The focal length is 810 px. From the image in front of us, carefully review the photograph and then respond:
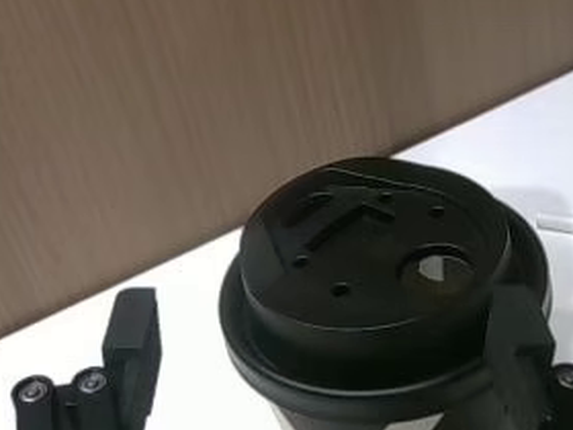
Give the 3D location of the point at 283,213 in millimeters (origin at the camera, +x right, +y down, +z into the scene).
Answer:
(-1, -1, 226)

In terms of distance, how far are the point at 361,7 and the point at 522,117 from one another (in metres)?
0.12

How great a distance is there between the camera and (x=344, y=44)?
407 millimetres

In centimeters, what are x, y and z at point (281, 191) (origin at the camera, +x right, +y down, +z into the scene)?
(-0.1, -0.7, 23.4)

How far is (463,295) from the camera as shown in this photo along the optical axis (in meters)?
0.19

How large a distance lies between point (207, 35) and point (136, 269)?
0.406ft

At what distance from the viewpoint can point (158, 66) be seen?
36.8 centimetres

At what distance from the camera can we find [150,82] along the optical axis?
0.37m

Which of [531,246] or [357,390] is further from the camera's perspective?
[531,246]

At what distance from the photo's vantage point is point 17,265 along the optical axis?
38.2cm

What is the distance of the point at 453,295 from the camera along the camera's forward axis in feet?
0.62

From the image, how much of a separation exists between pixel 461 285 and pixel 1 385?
250 millimetres

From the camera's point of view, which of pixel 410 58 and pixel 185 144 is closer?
pixel 185 144

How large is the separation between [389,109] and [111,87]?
15.5 centimetres

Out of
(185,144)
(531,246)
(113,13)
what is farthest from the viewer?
(185,144)

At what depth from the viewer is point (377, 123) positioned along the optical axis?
43.8cm

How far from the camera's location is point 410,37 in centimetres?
42.3
